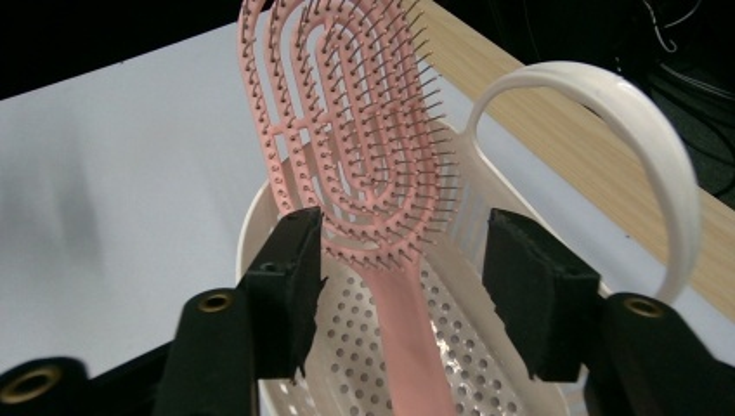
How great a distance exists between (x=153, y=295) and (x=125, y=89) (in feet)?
0.759

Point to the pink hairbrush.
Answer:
[352, 146]

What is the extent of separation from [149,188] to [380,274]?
23.0 centimetres

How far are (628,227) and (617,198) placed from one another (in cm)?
2.5

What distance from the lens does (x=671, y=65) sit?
1.204 metres

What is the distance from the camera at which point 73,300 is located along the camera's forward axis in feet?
0.789

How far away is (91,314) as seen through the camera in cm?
23.5

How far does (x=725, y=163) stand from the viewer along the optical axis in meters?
1.043

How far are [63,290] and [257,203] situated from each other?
7.53 inches

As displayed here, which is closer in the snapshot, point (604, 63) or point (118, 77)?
point (118, 77)

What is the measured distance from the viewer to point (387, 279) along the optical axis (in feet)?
0.473

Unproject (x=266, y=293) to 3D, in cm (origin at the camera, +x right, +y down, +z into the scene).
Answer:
(-1.9, 1.6, 7.2)

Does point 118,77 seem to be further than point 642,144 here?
Yes

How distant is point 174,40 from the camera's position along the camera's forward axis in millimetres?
445

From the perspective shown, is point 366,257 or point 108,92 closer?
point 366,257

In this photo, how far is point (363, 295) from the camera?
0.224 metres

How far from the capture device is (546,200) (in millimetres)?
261

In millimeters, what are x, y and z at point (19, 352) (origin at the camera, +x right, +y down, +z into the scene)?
(-207, 87, 224)
